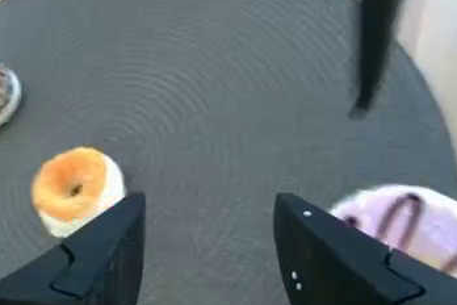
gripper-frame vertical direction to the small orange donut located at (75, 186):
down
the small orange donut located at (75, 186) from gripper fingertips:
137 mm
